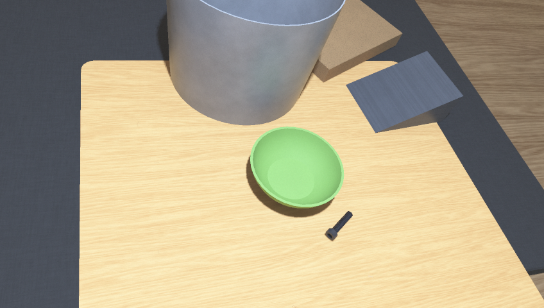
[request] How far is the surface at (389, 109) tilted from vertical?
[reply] 66 deg
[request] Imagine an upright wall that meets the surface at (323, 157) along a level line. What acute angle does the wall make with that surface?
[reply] 34 deg
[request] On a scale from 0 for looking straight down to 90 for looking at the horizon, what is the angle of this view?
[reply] 39 deg
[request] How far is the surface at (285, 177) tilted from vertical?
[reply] 90 deg
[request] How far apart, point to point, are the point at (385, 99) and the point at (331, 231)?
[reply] 24.3 cm
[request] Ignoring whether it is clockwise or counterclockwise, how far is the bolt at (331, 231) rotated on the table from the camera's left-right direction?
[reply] 48 deg
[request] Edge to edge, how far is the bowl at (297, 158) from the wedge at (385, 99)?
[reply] 10.9 cm
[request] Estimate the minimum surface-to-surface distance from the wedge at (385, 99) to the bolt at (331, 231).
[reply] 14.7 cm
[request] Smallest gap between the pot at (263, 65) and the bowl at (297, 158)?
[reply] 3.2 cm
